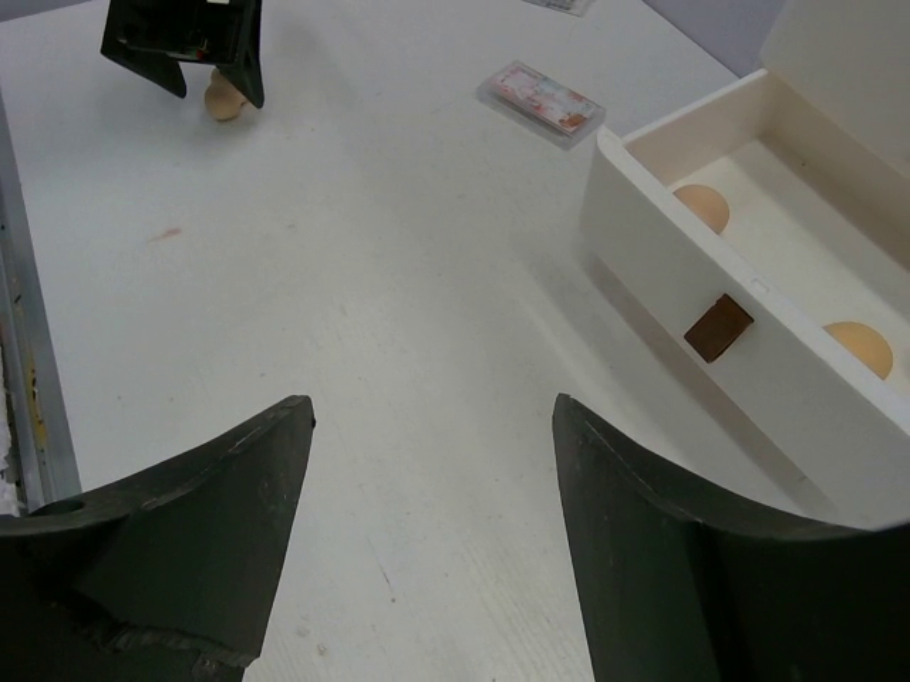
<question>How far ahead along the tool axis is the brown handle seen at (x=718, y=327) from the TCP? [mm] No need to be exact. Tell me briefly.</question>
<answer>113 mm.</answer>
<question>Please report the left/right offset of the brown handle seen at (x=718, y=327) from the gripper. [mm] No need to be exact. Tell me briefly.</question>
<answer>Maybe 144 mm right.</answer>
